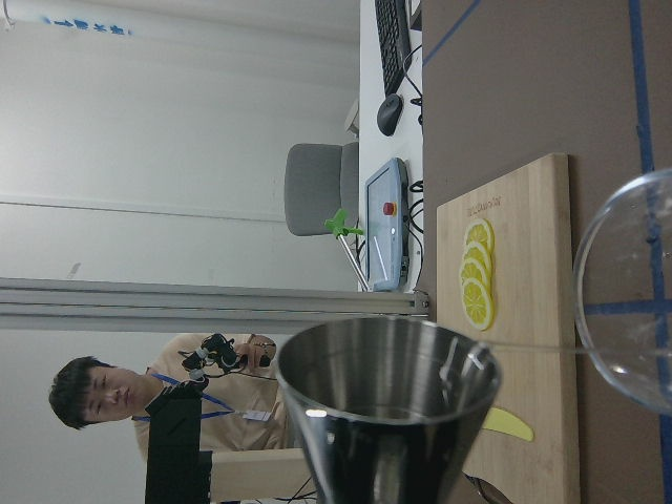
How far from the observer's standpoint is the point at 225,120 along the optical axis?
271.7 centimetres

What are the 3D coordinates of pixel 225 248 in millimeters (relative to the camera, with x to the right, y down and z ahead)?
(-594, -35, 2611)

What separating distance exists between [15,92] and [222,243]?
4.218 feet

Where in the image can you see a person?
(109, 393)

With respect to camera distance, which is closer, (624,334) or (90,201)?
(624,334)

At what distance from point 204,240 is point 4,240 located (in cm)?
93.6

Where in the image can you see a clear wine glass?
[630, 294]

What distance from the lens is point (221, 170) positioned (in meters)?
2.67

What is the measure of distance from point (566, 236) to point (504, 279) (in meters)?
0.09

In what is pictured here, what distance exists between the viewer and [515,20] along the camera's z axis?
540 mm

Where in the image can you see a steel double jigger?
[389,399]

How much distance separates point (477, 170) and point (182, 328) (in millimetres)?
422

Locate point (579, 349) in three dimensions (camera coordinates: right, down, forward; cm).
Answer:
(20.5, 8.0, 41.2)

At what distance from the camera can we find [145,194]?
254.9cm

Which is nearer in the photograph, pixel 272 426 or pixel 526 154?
pixel 526 154

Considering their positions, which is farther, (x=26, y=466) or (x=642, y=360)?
(x=26, y=466)

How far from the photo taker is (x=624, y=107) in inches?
15.25

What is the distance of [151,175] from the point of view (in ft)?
8.44

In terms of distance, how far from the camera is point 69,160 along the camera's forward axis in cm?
248.8

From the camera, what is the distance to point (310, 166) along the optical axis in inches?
85.51
